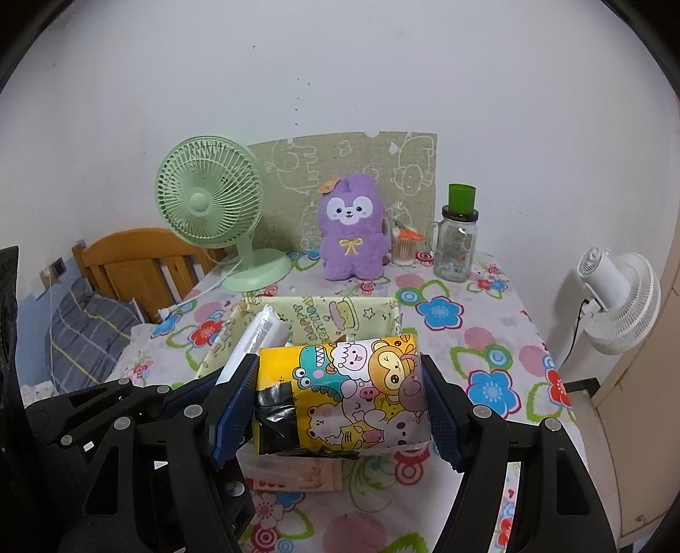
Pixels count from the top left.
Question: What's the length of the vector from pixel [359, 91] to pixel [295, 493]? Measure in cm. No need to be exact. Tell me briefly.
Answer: roughly 66 cm

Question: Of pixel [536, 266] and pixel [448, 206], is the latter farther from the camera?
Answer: no

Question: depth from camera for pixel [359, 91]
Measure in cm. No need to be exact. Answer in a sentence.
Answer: Pixel [359, 91] sits about 43 cm away.

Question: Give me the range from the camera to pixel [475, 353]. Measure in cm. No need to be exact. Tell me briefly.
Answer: 33 cm.

